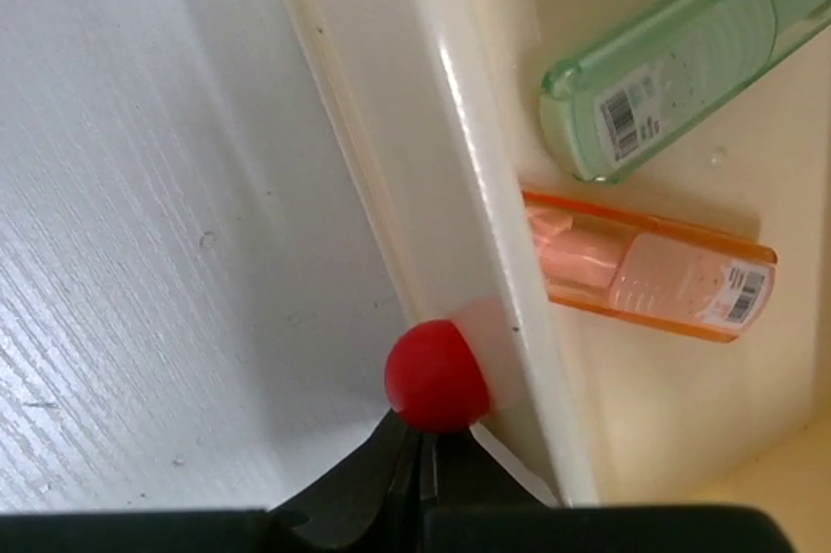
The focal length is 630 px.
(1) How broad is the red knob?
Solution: 17 mm
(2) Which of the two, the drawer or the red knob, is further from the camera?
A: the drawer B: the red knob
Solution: A
